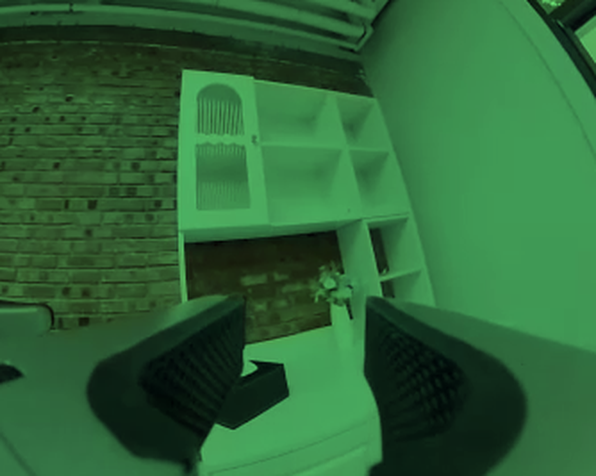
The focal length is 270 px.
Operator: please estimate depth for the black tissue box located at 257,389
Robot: ~63.9 cm
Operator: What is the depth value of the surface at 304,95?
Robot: ~112.2 cm
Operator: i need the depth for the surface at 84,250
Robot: ~92.0 cm
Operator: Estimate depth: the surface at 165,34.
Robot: ~116.1 cm
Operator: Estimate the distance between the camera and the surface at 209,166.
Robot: ~86.4 cm
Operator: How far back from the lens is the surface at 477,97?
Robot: ~100.2 cm
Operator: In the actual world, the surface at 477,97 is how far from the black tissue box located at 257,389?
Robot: ~141.4 cm
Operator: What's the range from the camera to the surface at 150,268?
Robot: ~101.7 cm
